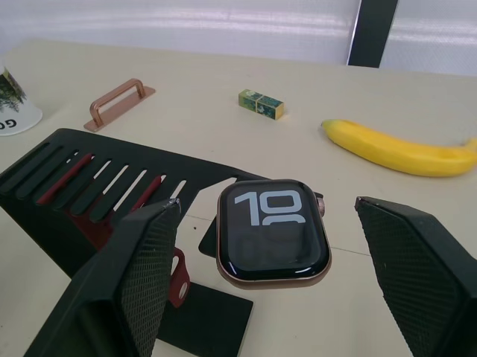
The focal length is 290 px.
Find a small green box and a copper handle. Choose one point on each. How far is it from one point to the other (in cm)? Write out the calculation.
Small green box: pixel (256, 102), depth ≈ 44.7 cm
Copper handle: pixel (124, 87), depth ≈ 47.1 cm
Gap across the image ≈ 21.3 cm
Depth gap = 47.1 - 44.7 = 2.4 cm
Straight-line distance = √(gap across the image² + depth gap²) = √(21.3² + 2.4²) = 21.4 cm
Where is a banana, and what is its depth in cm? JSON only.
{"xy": [416, 159], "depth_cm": 33.2}
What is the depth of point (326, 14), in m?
0.638
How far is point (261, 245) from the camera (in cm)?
9.6
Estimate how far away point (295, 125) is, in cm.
42.9
